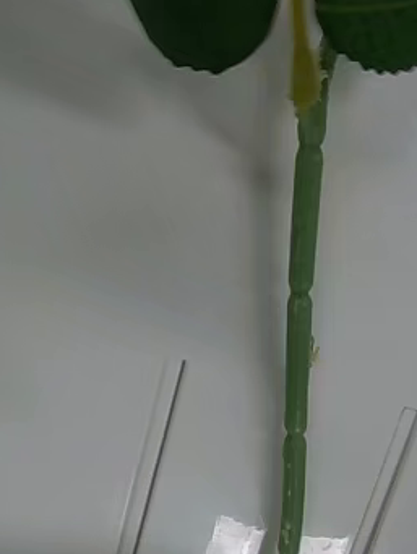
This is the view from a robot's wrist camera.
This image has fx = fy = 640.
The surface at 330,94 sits 0.140 metres from the camera.
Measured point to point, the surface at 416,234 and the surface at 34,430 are 0.098 metres apart.
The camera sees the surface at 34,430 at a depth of 0.143 metres.
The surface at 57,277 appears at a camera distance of 0.138 metres.
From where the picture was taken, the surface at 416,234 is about 0.146 metres away.
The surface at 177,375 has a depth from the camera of 0.145 metres.
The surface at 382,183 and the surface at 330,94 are 0.022 metres apart.
